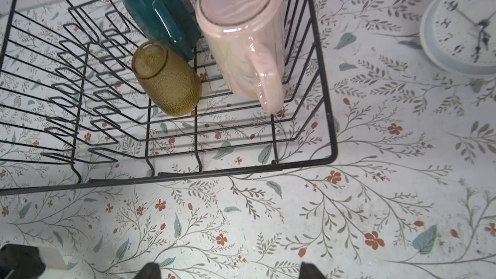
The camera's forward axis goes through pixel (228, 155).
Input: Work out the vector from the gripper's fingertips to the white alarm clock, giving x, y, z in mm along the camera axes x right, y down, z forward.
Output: 247, -169, 117
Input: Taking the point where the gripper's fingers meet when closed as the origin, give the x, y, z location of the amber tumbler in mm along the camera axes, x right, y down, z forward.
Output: -76, -134, 174
